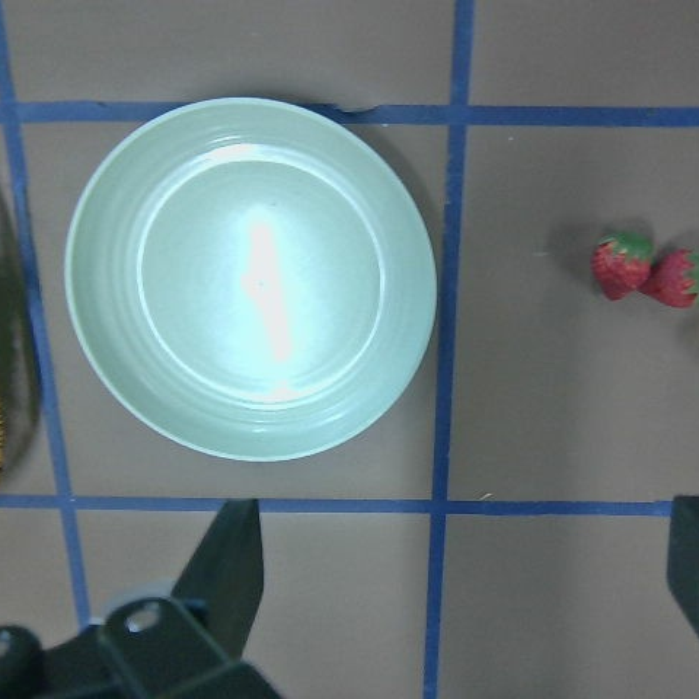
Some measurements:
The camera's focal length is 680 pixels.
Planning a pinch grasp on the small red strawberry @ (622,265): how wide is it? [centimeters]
Approximately 3.3 centimetres.
